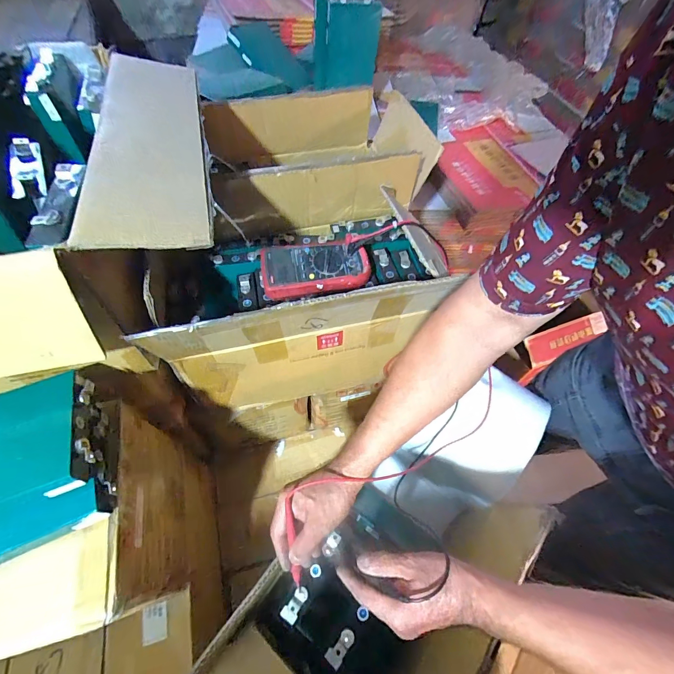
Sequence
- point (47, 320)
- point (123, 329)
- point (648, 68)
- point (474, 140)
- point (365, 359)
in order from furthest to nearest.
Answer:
point (474, 140), point (365, 359), point (123, 329), point (47, 320), point (648, 68)

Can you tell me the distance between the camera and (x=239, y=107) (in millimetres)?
673

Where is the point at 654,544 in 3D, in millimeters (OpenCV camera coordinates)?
(435, 284, 478)

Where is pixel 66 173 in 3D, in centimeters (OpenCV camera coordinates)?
(-28.9, -17.4, 37.3)

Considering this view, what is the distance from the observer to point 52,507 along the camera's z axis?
37.6 centimetres

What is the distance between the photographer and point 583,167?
0.760 feet

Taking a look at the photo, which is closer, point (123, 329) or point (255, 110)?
point (123, 329)

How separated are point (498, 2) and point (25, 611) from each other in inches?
119.52

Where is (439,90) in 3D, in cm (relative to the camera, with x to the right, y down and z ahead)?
(39.7, -95.4, 135.6)

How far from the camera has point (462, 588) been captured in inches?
13.89

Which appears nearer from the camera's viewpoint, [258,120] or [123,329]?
[123,329]

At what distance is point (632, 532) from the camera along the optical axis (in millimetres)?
507

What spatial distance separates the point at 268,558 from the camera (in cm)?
79.7

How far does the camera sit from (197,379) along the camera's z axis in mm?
575

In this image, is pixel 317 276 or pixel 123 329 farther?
pixel 317 276

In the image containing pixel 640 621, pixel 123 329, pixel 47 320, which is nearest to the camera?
pixel 640 621

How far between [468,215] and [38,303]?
104.1 cm

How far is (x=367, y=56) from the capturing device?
106.4cm

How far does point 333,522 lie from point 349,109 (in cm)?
77.9

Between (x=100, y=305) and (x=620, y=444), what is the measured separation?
2.348 ft

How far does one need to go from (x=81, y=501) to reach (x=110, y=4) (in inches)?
108.96

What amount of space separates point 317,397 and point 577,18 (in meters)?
2.11

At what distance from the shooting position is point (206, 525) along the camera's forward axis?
2.163 feet
